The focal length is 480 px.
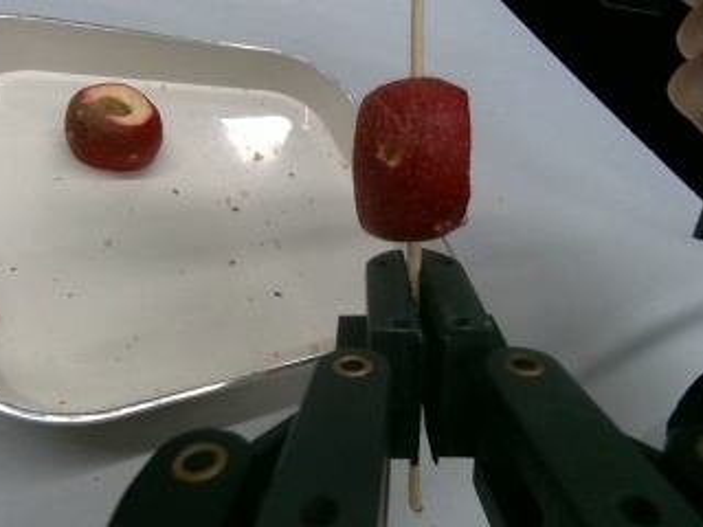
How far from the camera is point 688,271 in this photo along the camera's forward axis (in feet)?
0.973

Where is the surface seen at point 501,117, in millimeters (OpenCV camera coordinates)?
(104, -101, 326)

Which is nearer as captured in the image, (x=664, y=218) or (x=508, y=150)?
(x=508, y=150)

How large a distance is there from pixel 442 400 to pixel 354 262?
0.357 feet

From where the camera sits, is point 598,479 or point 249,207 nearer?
point 598,479

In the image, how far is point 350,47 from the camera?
0.298 m

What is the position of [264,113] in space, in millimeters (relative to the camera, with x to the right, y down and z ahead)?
(-39, -68, 215)

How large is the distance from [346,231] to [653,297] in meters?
0.186

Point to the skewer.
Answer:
[418,34]

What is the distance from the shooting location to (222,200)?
0.566 ft

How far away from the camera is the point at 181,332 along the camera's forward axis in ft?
0.449

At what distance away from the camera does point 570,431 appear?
5.5cm

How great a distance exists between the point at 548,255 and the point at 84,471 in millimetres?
216

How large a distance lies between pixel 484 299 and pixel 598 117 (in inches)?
11.90

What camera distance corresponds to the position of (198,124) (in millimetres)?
193

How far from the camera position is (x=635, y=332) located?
0.232m

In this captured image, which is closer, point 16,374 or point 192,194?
point 16,374

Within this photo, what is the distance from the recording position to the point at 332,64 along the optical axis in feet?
0.902
